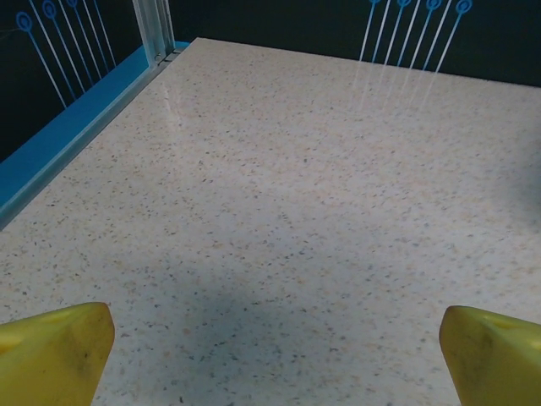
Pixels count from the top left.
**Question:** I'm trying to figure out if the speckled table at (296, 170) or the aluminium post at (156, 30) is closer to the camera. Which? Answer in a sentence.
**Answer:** The speckled table is closer.

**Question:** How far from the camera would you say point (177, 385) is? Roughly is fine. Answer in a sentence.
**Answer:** Its depth is about 19 centimetres.

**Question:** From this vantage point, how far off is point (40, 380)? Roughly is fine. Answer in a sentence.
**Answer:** Its depth is about 7 centimetres.

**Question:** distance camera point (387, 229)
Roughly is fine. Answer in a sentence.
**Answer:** It's about 28 centimetres away.

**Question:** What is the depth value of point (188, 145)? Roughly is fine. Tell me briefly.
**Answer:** 34 centimetres, roughly.

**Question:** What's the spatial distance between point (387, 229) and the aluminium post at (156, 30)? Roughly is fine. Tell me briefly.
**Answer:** Somewhere around 46 centimetres.

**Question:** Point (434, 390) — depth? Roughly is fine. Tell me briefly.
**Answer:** Somewhere near 19 centimetres.

